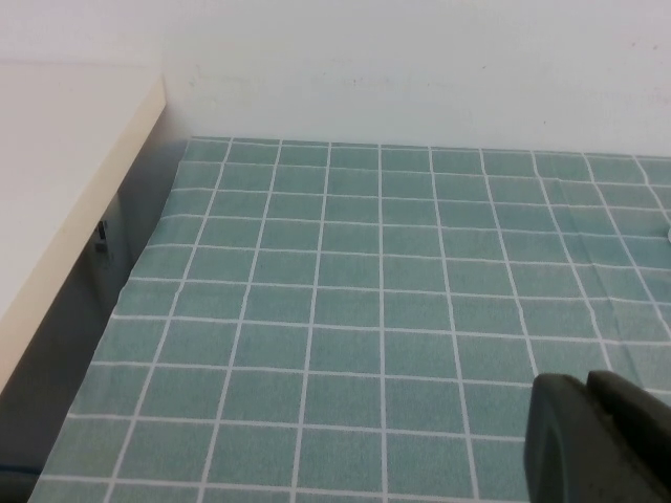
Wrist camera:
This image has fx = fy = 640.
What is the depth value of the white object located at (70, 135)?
Depth: 48.7 centimeters.
